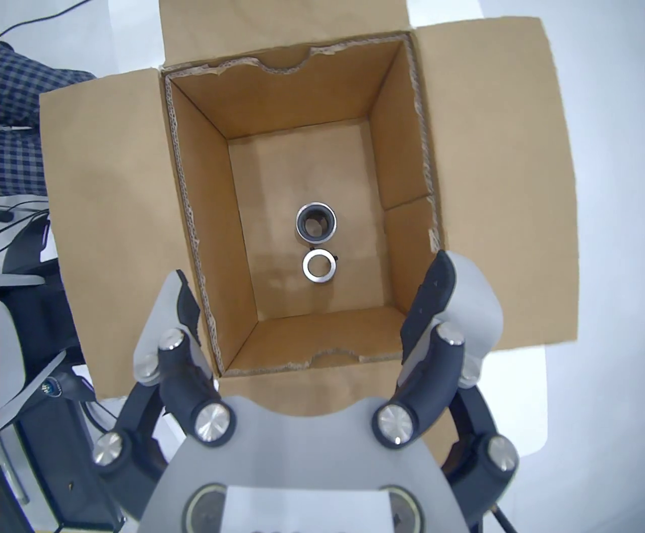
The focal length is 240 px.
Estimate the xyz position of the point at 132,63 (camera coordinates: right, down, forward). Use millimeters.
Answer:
(-288, -315, 358)

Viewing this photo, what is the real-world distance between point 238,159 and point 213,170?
81mm

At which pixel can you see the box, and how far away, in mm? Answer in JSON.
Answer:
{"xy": [484, 151], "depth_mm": 200}

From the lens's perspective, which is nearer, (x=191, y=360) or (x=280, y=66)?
(x=191, y=360)

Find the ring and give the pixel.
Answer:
(317, 266)

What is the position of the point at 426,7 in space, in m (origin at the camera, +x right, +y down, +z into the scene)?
(0.182, -0.398, 0.342)

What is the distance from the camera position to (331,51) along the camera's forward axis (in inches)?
8.37

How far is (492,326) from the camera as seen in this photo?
2.95 inches

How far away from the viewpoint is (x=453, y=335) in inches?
2.78

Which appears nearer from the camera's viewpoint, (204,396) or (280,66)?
(204,396)

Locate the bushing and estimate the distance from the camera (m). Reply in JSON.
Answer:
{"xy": [316, 222], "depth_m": 0.369}

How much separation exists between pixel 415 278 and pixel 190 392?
0.27 meters

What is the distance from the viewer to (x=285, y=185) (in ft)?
1.21

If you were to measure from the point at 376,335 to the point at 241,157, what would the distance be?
317 mm

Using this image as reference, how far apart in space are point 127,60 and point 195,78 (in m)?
0.28

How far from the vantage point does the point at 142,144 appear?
21.1 cm

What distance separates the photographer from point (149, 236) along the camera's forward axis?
218mm

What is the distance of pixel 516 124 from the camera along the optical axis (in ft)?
0.64

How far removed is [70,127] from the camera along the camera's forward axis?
0.666ft

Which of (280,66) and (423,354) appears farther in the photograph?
(280,66)
